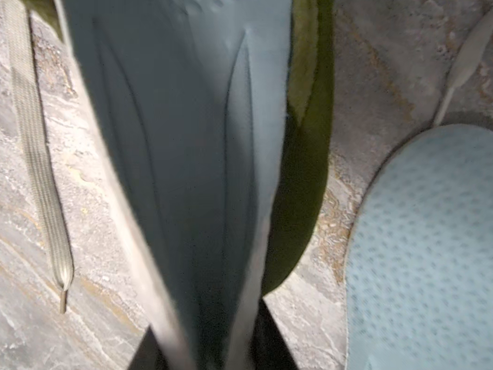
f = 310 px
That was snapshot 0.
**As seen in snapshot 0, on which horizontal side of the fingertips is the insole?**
Right

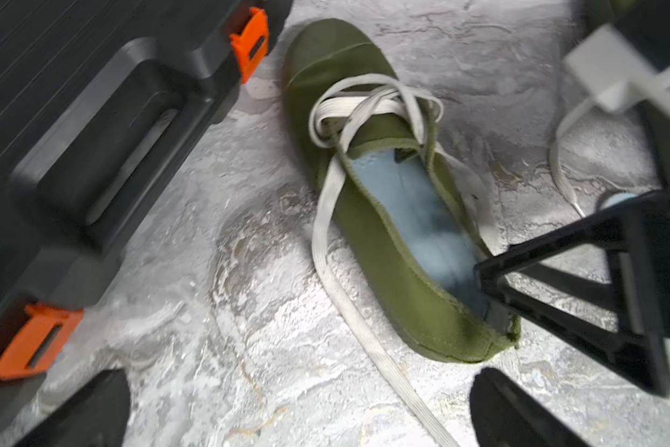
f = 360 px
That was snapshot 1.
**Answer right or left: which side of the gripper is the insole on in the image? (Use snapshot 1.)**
Right

